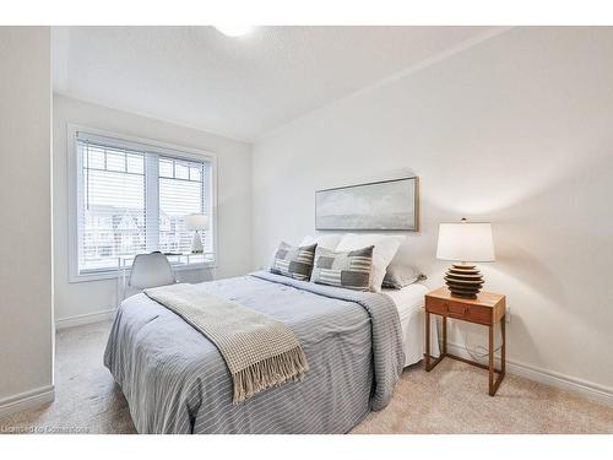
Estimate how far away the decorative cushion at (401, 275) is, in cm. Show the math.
Endpoints: (384, 276), (426, 279)
Physical size ≈ 35.2 cm
Size in the image = √((426 - 384)² + (279 - 276)²) = 42 px
Focal length ≈ 280 px
Depth = focal length × physical size / size in the image = 280 × 35.2 / 42 = 234.7 cm
